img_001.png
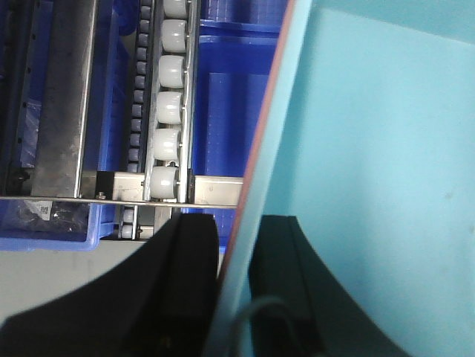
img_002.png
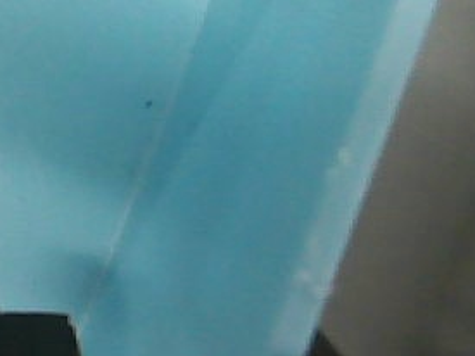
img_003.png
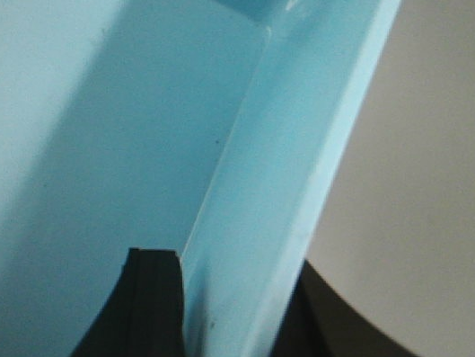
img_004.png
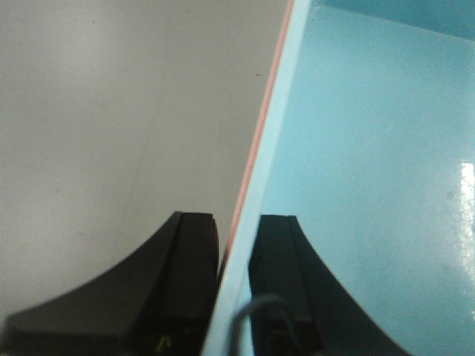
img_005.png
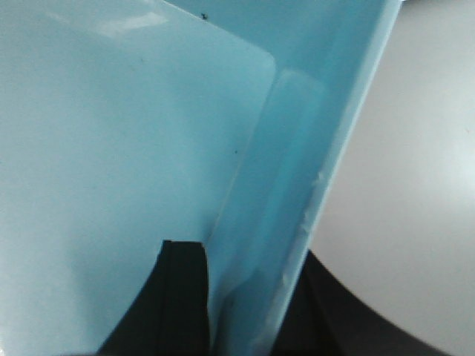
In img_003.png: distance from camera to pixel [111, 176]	16.4 cm
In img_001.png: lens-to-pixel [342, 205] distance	17.0 cm
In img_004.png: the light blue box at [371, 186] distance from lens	18.7 cm
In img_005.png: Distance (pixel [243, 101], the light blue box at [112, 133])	5.8 cm
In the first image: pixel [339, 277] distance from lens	18.2 cm
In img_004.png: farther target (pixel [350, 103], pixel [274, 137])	pixel [350, 103]
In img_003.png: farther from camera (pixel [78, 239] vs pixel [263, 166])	pixel [78, 239]
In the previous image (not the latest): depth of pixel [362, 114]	19.4 cm
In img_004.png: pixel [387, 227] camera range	18.3 cm
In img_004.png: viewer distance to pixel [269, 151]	10.4 cm
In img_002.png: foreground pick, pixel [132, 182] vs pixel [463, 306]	pixel [132, 182]
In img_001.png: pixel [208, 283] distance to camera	8.7 cm
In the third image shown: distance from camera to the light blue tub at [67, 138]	16.1 cm
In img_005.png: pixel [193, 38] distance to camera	16.0 cm
